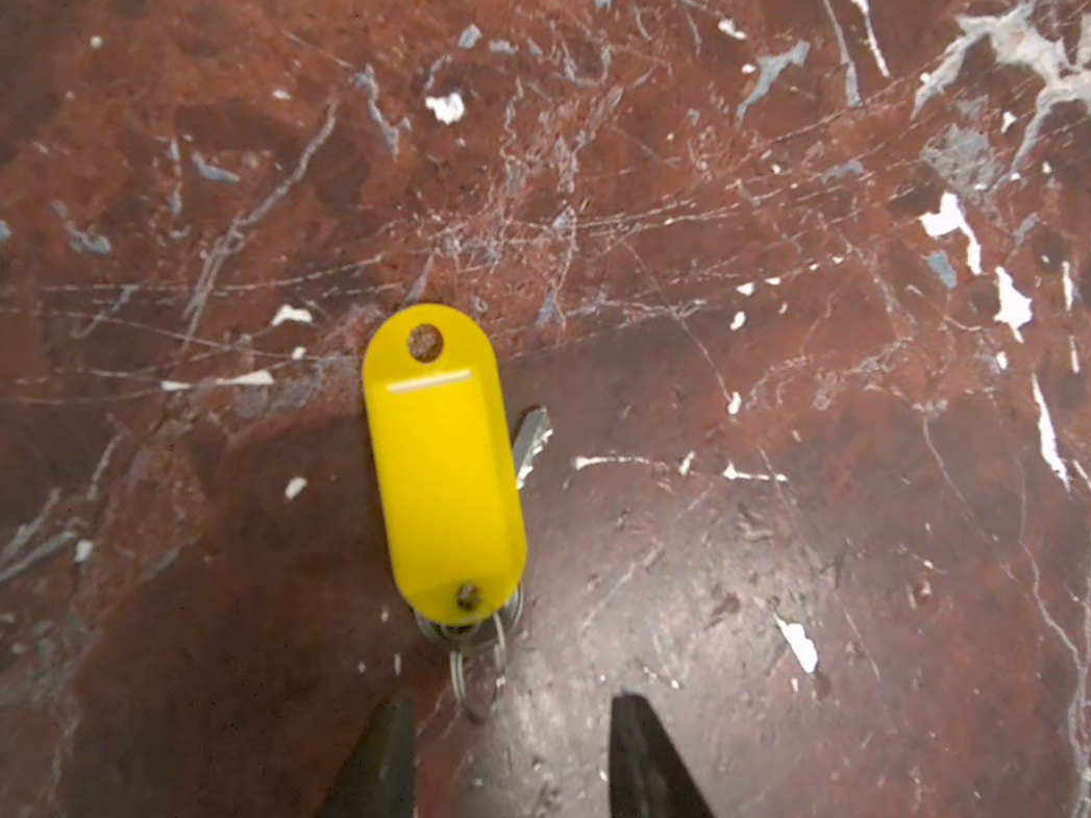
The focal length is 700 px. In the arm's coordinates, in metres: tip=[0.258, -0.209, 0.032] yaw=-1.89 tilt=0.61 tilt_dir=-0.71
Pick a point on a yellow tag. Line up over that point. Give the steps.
Yellow tag: pixel (445, 465)
Going straight down, the gripper lands at: (468, 680)
Offset right in the picture ≈ -0.005 m
Offset up in the picture ≈ 0.034 m
Picture right, in the arm's axes = (cos(yaw), sin(yaw)) = (cos(-1.89), sin(-1.89)) = (-0.314, -0.949)
Picture up, in the arm's axes = (-sin(yaw), cos(yaw)) = (0.949, -0.314)
Move = offset right · picture right + offset up · picture up = -0.005 · (-0.314, -0.949) + 0.034 · (0.949, -0.314) = (0.034, -0.006) m
Target = tip + move = (0.258, -0.209) + (0.034, -0.006) = (0.292, -0.215) m
Length of the move = √(0.034² + (-0.006)²) = 0.035 m
Lined up before moving (within 0.02 m)? 0.035 ≥ 0.02, so no
